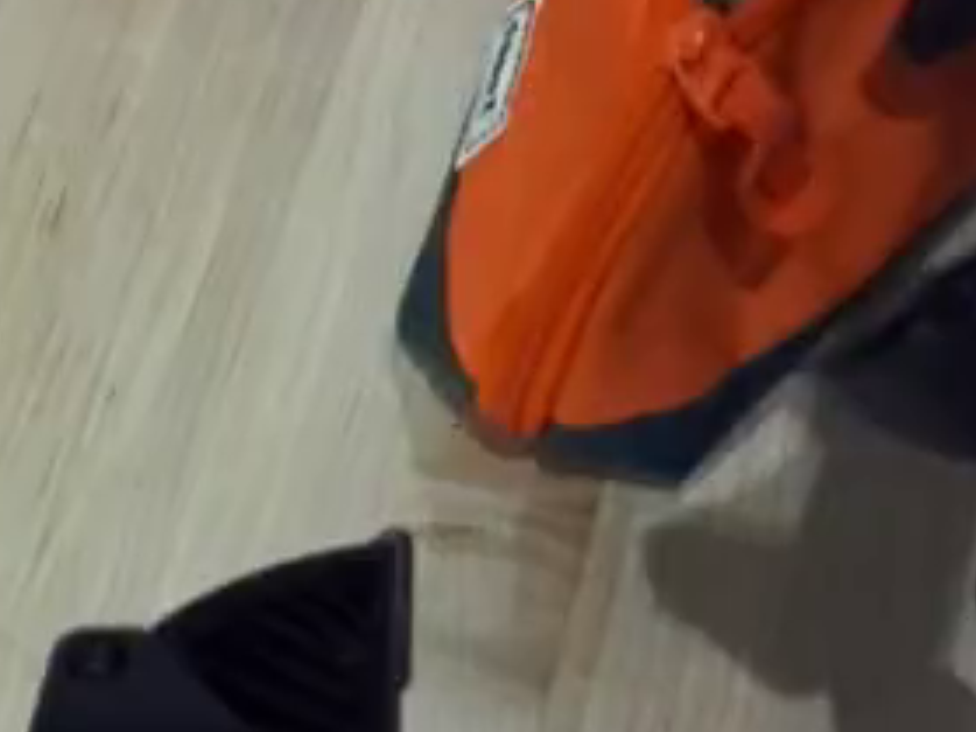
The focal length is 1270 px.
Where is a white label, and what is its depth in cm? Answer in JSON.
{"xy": [512, 43], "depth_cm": 24.0}
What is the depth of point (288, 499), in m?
0.294
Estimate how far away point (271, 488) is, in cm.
29.5
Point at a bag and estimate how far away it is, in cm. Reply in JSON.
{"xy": [715, 155], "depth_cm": 21.1}
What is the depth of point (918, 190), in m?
0.236
